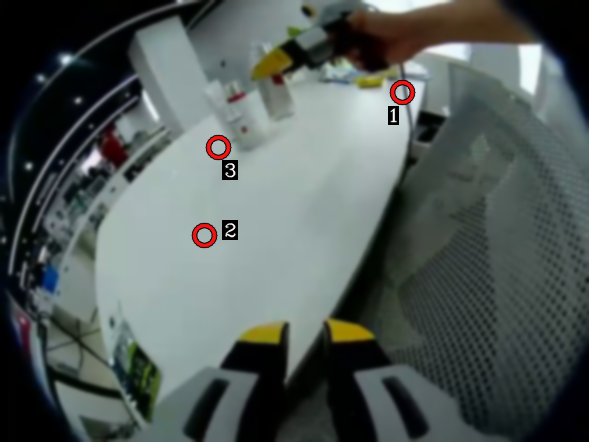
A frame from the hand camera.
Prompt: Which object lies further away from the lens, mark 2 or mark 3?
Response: I think mark 3.

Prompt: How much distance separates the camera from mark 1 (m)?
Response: Approximately 0.474 m.

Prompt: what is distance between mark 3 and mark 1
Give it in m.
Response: Approximately 0.631 m.

